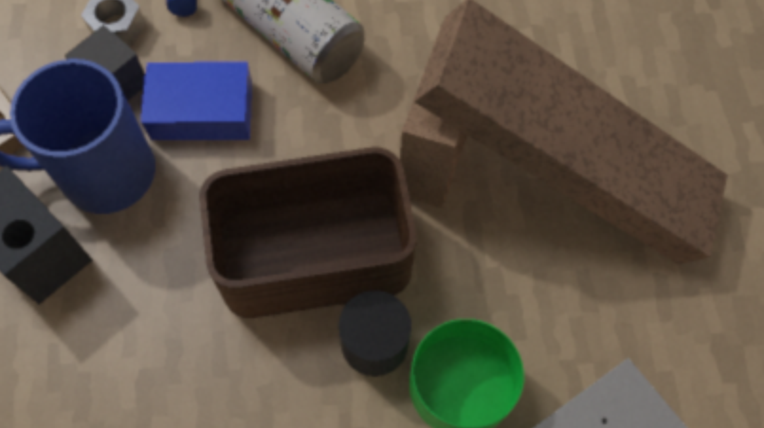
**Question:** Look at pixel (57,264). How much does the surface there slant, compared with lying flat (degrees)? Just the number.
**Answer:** 90

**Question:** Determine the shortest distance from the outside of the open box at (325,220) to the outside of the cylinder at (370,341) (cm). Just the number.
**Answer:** 0.9

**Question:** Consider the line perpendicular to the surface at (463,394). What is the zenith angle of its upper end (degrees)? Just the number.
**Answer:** 0

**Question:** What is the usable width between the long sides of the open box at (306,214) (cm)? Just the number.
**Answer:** 7.4

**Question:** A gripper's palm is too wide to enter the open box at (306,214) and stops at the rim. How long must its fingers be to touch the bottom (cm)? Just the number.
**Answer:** 6.0

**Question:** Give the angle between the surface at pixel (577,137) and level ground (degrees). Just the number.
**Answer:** 28

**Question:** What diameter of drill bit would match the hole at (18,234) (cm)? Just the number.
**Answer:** 2.1

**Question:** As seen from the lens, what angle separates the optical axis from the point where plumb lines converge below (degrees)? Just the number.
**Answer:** 25

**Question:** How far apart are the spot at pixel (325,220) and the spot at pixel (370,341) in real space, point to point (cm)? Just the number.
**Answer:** 11.2

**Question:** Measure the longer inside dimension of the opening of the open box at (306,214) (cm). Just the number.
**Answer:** 12.4

